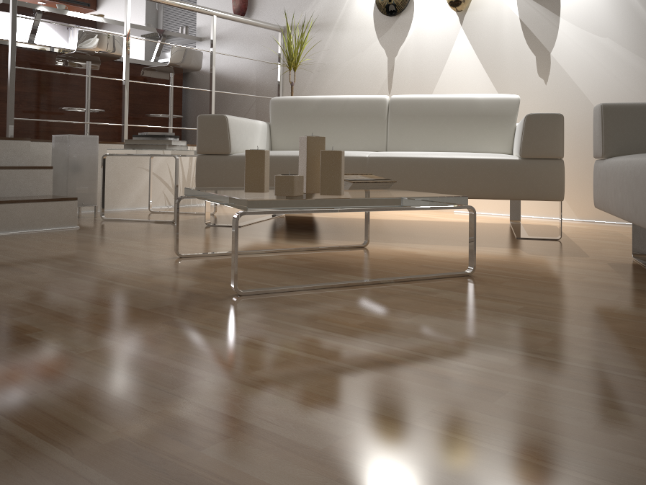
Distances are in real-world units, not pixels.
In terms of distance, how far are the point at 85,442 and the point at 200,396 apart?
0.19 m

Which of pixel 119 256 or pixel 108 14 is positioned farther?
pixel 108 14

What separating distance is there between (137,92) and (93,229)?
289 cm

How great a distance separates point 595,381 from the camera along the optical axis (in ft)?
3.56

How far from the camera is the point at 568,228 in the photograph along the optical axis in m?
3.46

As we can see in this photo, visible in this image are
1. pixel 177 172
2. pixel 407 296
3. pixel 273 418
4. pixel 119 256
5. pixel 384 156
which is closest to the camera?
pixel 273 418

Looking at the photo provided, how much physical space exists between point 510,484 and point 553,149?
2253 millimetres

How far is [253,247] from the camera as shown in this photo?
2.58 meters

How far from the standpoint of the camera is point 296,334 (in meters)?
1.34

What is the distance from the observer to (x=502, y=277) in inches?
78.3

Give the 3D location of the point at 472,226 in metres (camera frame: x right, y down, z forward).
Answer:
(0.47, -0.05, 2.01)

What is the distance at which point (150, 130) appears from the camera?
581 cm

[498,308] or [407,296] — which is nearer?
[498,308]

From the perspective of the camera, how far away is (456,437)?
872mm

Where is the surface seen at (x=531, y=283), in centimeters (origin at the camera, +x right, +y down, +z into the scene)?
(62, 12, 191)

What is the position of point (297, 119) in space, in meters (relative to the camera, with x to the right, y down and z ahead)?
(-0.15, -0.72, 3.67)

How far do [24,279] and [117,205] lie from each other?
94.5 inches

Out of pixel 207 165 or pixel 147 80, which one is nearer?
pixel 207 165

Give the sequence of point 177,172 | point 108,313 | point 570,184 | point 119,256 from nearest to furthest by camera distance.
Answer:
point 108,313, point 119,256, point 177,172, point 570,184

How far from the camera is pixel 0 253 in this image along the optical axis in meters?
2.35

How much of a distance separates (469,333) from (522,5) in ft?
10.6

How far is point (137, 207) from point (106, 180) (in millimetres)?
304

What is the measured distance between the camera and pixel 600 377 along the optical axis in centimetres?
110
